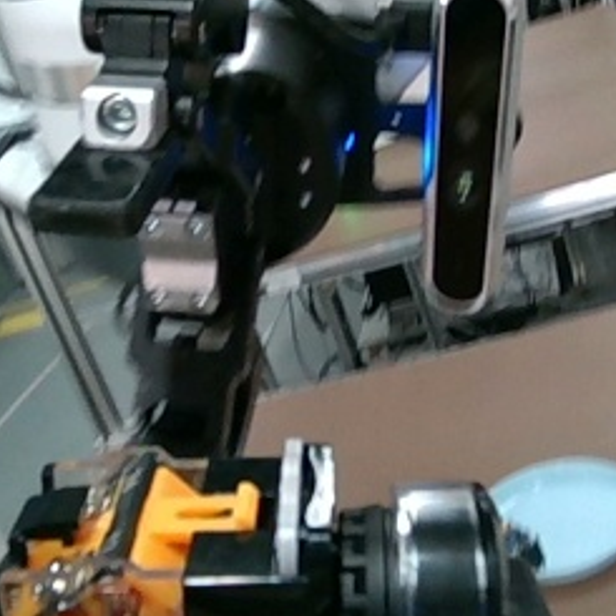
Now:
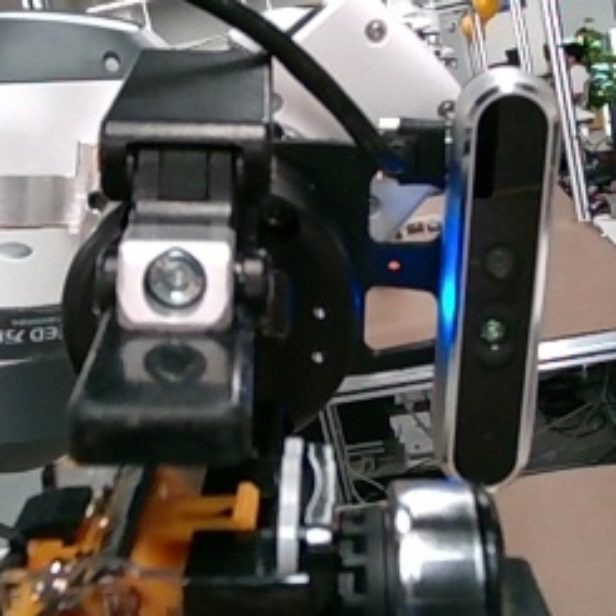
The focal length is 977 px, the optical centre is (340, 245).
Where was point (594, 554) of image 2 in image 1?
out of view
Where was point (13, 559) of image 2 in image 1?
on the gripper
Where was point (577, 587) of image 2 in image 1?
out of view
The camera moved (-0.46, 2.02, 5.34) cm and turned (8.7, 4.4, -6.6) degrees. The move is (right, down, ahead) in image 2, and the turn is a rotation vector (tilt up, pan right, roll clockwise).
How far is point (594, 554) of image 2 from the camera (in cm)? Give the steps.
In image 1: out of view, so can't triangulate
Estimated depth: about 114.2 cm
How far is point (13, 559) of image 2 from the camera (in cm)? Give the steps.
In image 1: it moves with the camera, so can't triangulate
Estimated depth: about 13.2 cm
